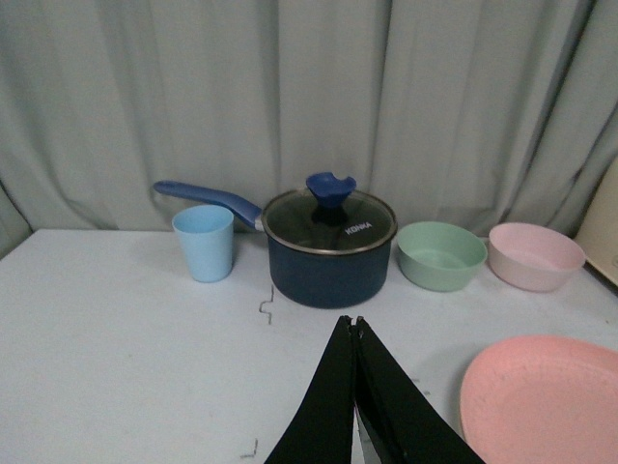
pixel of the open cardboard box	no open cardboard box in this image
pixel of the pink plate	(540,401)
